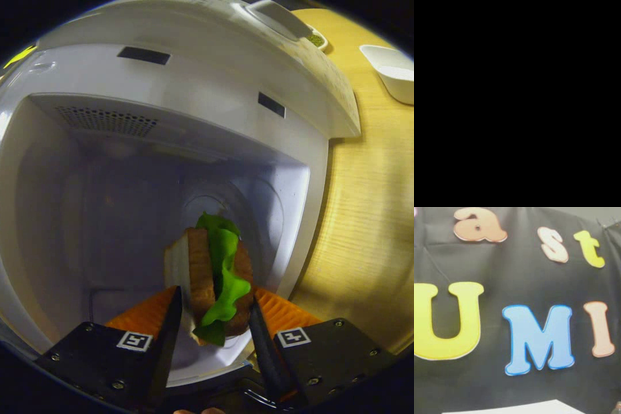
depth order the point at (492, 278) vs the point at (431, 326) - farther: the point at (492, 278)
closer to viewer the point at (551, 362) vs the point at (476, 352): the point at (476, 352)
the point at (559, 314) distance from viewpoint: 100.9 centimeters
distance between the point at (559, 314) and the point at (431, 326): 58.9 centimeters
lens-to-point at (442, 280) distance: 80.6 centimeters
